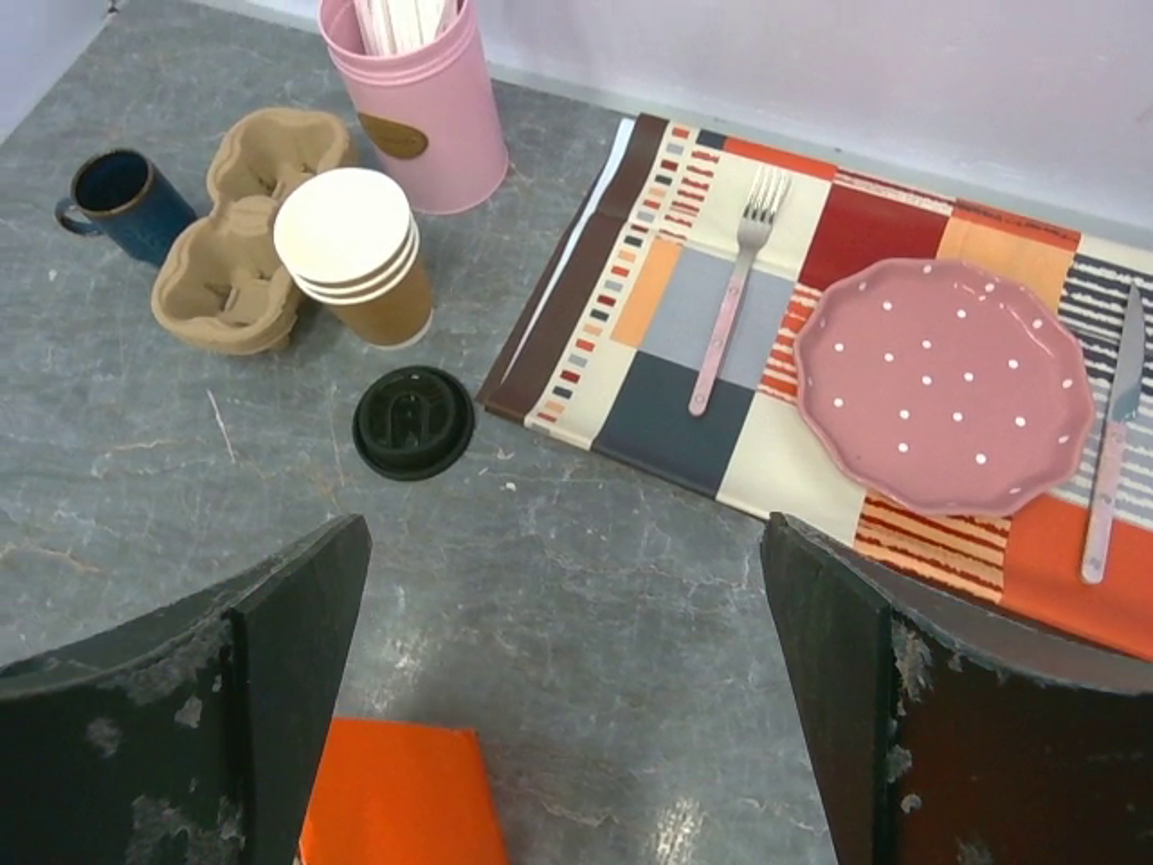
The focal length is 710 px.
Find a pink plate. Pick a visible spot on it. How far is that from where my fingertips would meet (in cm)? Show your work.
Where the fingertips would meet: pixel (564, 532), depth ≈ 14.9 cm
Pink plate: pixel (946, 395), depth ≈ 48.7 cm
Ahead = object depth − fingertip depth = 48.7 − 14.9 = 33.8 cm
Right of the fingertips ≈ 26.2 cm
Down from the fingertips ≈ -4.7 cm
Total distance = √(ahead² + right² + down²) = √(33.8² + 26.2² + (-4.7)²) = 43.0 cm
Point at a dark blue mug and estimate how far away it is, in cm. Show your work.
Position in the image: (130, 202)
Edges: (110, 238), (154, 164)
Size in the image = √((154 − 110)² + (238 − 164)²) = 86 px
Actual size ≈ 6.8 cm
Distance from the camera = focal length × actual size ÷ size in the image = 710 × 6.8 ÷ 86 = 56.1 cm
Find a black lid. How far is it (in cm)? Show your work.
Position in the image: (415, 422)
Edges: (354, 423), (474, 423)
Size in the image = 474 − 354 = 120 px
Actual size ≈ 8.6 cm
Distance from the camera = focal length × actual size ÷ size in the image = 710 × 8.6 ÷ 120 = 50.9 cm
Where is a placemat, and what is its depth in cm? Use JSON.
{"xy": [599, 364], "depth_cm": 52.7}
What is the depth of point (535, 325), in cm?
54.5
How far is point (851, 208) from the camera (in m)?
0.555
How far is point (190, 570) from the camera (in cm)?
49.5
